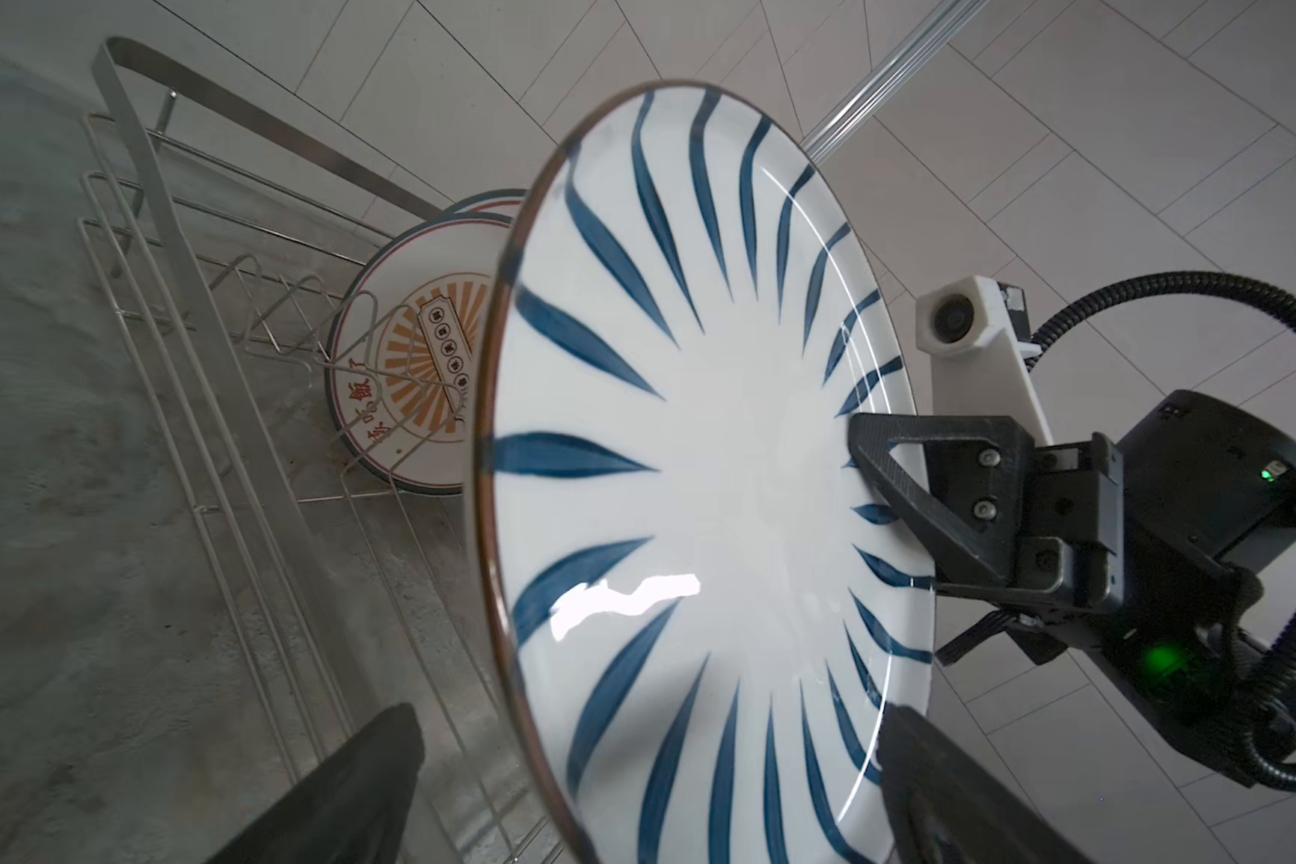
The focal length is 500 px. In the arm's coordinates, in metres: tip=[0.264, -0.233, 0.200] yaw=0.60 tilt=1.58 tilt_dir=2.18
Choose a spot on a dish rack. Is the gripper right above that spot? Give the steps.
Dish rack: at (349, 585)
Spot straight below the gripper: (641, 735)
Offset right in the image ~ -0.041 m
Offset up in the image ~ 0.161 m
Image right, in the arm's axes = (cos(yaw), sin(yaw)) = (cos(0.60), sin(0.60)) = (0.825, 0.565)
Image up, in the arm's axes = (-sin(yaw), cos(yaw)) = (-0.565, 0.825)
Move = offset right * image right + offset up * image up = -0.041 * (0.825, 0.565) + 0.161 * (-0.565, 0.825) = (-0.125, 0.110) m
Target = tip + move = (0.264, -0.233) + (-0.125, 0.110) = (0.139, -0.123) m
Distance to move = sqrt((-0.125)**2 + 0.110**2) = 0.167 m
Lined up (within 0.02 m)? 0.167 >= 0.02, so no
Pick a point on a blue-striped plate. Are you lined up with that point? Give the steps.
Blue-striped plate: at (713, 585)
Spot straight below the gripper: (641, 735)
Offset right in the image ~ 0.001 m
Offset up in the image ~ 0.023 m
Image right, in the arm's axes = (cos(yaw), sin(yaw)) = (cos(0.60), sin(0.60)) = (0.825, 0.565)
Image up, in the arm's axes = (-sin(yaw), cos(yaw)) = (-0.565, 0.825)
Move = offset right * image right + offset up * image up = 0.001 * (0.825, 0.565) + 0.023 * (-0.565, 0.825) = (-0.012, 0.020) m
Target = tip + move = (0.264, -0.233) + (-0.012, 0.020) = (0.252, -0.213) m
Distance to move = sqrt((-0.012)**2 + 0.020**2) = 0.023 m
Lined up (within 0.02 m)? 0.023 >= 0.02, so no
